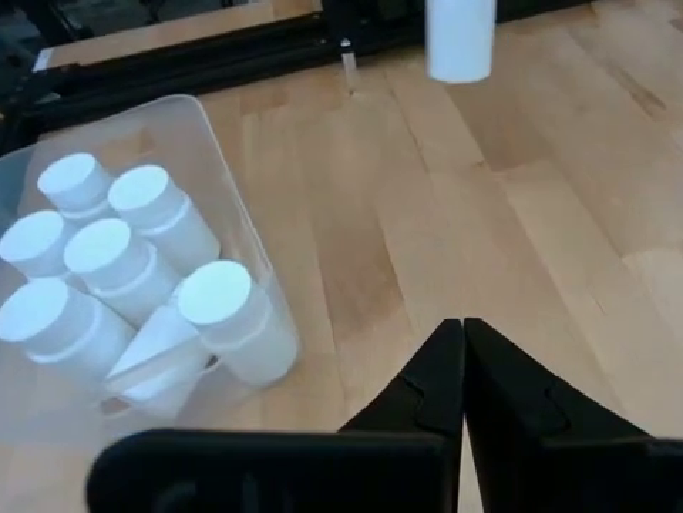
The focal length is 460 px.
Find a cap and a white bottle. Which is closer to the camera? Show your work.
Cap: pixel (74, 180), depth ≈ 27.8 cm
White bottle: pixel (131, 278), depth ≈ 25.1 cm
Compare the depths: 25.1 < 27.8
Answer: white bottle
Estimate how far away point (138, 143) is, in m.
0.41
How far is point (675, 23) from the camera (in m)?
0.44
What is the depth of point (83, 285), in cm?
25.3
